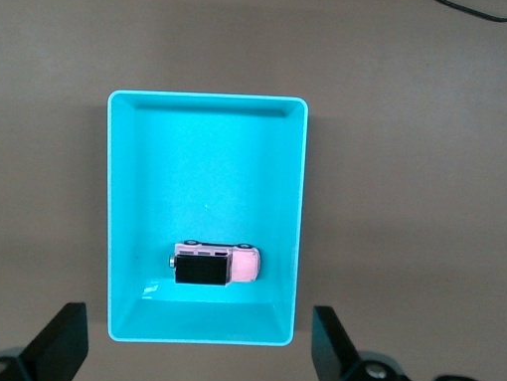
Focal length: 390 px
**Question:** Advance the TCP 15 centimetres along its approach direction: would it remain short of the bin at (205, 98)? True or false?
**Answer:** True

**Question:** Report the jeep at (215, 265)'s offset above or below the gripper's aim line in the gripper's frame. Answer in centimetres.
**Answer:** 11 centimetres down

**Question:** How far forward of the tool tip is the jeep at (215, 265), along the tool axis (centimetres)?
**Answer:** 36 centimetres

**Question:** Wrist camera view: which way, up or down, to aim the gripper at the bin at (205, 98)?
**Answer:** Up

